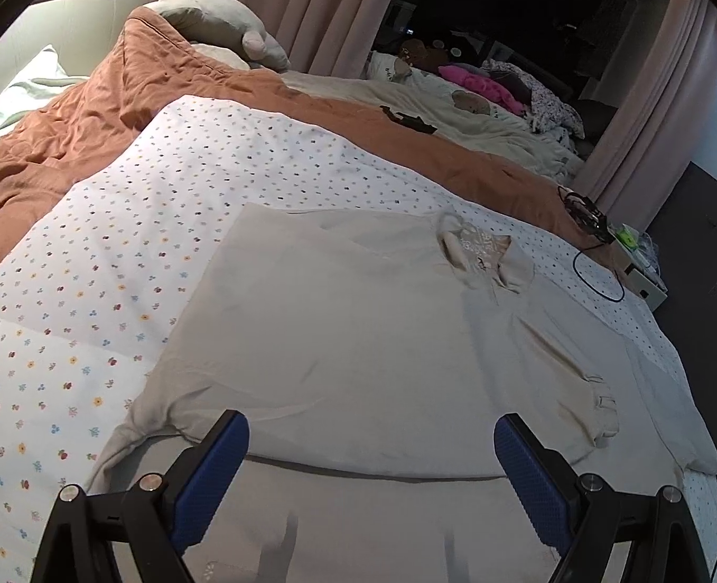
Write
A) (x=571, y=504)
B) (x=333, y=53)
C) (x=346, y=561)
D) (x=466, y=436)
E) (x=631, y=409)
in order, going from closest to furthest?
1. (x=571, y=504)
2. (x=346, y=561)
3. (x=466, y=436)
4. (x=631, y=409)
5. (x=333, y=53)

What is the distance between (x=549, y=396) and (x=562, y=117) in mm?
1655

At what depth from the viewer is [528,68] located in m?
1.658

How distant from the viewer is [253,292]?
0.273 metres

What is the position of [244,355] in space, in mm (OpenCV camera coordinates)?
(-81, 44, 220)

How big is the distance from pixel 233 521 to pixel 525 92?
177.1 cm

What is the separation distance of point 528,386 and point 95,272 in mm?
436

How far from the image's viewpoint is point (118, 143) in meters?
0.410

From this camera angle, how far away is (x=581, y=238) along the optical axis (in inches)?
25.13

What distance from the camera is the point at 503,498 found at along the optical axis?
0.645 ft

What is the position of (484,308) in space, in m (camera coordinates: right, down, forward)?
(0.146, 0.018, 0.361)

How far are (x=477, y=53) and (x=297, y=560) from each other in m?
2.224

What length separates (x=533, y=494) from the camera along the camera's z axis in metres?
0.070

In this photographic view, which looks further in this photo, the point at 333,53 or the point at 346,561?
the point at 333,53

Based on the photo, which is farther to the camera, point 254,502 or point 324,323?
point 324,323

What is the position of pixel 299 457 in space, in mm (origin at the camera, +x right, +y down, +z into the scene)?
(-36, 100, 179)

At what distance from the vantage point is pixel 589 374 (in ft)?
1.041

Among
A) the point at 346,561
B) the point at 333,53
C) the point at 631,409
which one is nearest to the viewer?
the point at 346,561

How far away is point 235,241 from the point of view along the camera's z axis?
31.3 centimetres

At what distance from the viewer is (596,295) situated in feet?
1.749

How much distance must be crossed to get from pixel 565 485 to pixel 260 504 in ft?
0.528

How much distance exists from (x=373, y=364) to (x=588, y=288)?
1.769ft

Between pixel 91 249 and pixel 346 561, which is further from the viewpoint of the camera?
pixel 91 249
